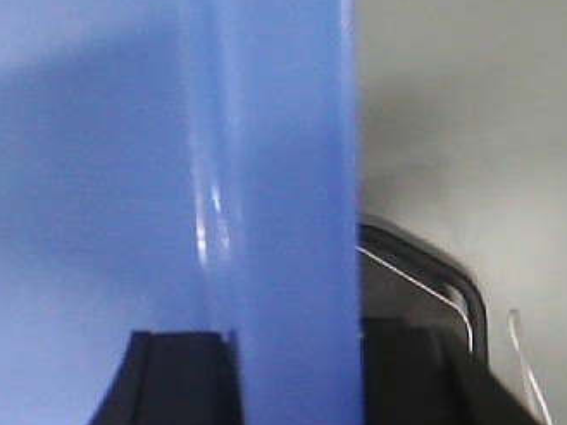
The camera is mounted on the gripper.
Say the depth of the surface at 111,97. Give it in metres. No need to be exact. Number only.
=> 0.15
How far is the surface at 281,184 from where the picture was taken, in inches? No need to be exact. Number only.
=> 4
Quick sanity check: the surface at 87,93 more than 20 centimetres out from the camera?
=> no
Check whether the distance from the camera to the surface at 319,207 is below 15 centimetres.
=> yes
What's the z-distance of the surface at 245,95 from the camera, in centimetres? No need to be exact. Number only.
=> 9
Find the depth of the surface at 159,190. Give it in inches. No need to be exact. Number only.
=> 6
